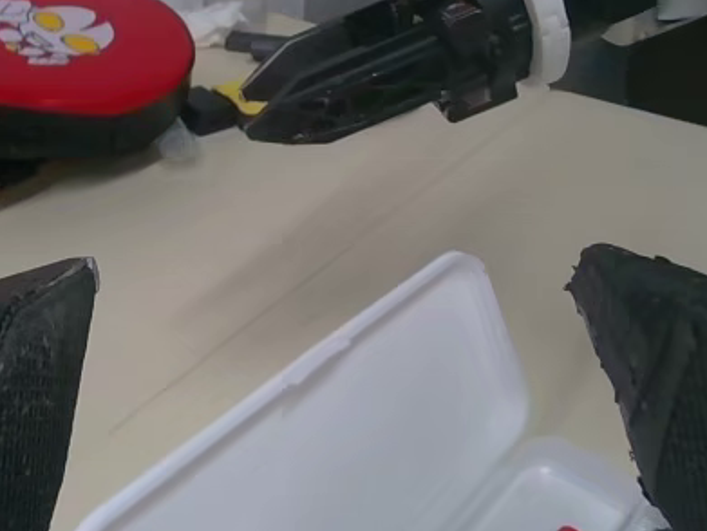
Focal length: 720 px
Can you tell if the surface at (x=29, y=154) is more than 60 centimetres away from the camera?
No.
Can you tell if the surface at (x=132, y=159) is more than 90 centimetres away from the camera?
No.
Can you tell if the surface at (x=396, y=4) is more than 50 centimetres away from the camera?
No.
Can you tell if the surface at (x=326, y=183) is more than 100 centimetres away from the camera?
No.
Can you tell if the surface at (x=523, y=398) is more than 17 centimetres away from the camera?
Yes.
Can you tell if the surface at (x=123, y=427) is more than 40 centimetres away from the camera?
No.
